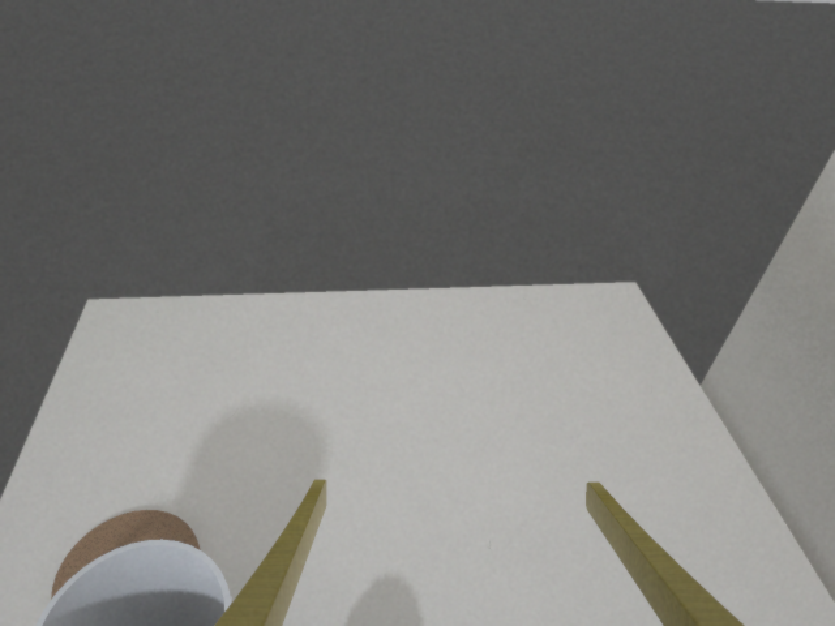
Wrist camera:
State the lateral offset of the point at (88,530) with respect to the gripper tips.
=> It comes to 24.2 cm to the left.
left or right for the point at (392,489)
=> Easy: left.
Gripper-to-point at (523,509) alignment offset, please.
=> Roughly 7.0 cm to the right and 13.0 cm down.
How far does the camera sit from the point at (88,530)?
=> Looks like 41.7 cm.
How far forward until the jaws are level with the point at (523,509)?
=> Roughly 28.8 cm ahead of the tips.
Wrist camera view: which way, up or down, to aim the gripper at the point at (88,530)?
=> It has to go down to point at the point at (88,530).
